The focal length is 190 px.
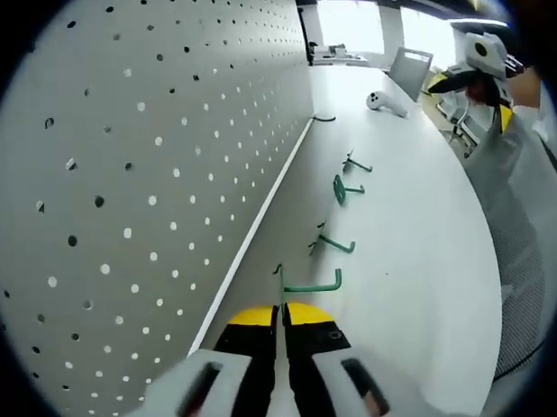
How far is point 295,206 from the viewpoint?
250 mm

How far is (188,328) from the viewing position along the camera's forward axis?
13.3 centimetres

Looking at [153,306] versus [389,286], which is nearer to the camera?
[153,306]

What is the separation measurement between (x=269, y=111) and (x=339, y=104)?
0.392 metres

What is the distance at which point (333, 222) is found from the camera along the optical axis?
22.2 cm

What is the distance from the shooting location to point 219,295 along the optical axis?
17.7 centimetres

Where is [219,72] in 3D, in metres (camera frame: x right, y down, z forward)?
(-0.050, -0.117, 0.127)

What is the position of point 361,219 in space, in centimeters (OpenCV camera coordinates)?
(10.1, 1.3, 21.6)

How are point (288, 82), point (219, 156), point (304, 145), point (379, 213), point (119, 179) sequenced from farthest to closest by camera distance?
point (304, 145), point (288, 82), point (379, 213), point (219, 156), point (119, 179)

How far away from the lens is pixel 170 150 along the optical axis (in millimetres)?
106

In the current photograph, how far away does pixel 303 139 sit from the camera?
0.373 meters

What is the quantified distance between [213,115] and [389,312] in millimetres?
234

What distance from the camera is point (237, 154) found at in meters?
0.179

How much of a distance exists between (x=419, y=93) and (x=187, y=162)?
1.181 meters

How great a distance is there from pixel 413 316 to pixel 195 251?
20.9 cm

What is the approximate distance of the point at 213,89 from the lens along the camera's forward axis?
127 mm

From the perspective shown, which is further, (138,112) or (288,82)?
(288,82)

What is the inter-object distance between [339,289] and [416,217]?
0.142 m

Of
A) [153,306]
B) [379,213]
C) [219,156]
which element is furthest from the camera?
[379,213]

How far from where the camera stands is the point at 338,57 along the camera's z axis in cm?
248.3

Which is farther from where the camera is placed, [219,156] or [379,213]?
[379,213]

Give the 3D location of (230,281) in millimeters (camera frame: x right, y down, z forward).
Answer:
(-52, 79, 192)

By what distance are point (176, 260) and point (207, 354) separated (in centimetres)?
8.8
